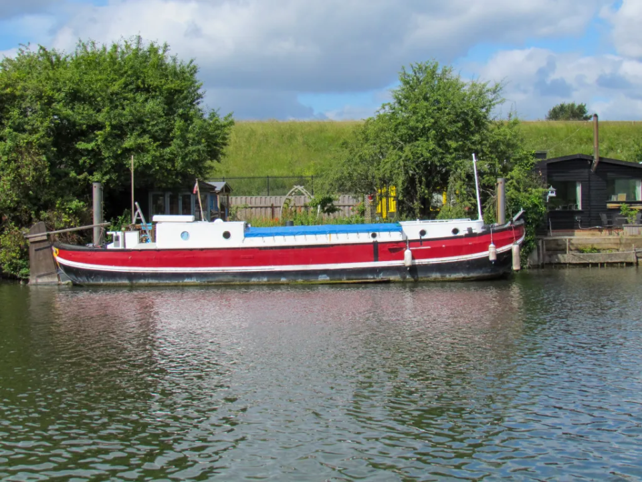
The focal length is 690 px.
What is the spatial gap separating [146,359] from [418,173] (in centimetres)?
2031

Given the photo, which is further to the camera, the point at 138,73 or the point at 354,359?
the point at 138,73

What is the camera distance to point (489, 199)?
106 ft

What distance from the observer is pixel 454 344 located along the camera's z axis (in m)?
16.1

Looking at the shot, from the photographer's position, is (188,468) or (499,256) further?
(499,256)

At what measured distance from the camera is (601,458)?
9.48 m

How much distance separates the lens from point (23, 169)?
95.0 ft

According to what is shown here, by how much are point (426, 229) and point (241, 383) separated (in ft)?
51.9

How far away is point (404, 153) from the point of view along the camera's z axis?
31.8m

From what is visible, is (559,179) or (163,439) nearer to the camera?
(163,439)

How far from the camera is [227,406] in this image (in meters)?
11.9

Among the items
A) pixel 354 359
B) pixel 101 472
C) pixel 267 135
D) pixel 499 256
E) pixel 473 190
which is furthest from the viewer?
pixel 267 135

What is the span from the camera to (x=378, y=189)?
34.0 m

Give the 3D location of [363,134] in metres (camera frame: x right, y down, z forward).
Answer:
(2.10, -5.24, 34.25)

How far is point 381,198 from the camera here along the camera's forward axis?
34.2 m

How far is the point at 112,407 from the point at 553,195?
31.4m

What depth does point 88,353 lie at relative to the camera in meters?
15.9

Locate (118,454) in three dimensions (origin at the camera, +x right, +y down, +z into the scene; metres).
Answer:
(-2.88, 3.04, 9.88)

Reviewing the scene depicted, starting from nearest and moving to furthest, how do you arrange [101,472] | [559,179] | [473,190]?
[101,472], [473,190], [559,179]

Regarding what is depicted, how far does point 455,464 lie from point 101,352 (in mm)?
9555

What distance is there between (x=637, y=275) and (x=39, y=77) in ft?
90.5

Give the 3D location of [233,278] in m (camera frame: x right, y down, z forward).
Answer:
(-3.52, 1.52, 27.95)

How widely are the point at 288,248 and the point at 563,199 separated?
20.1 metres
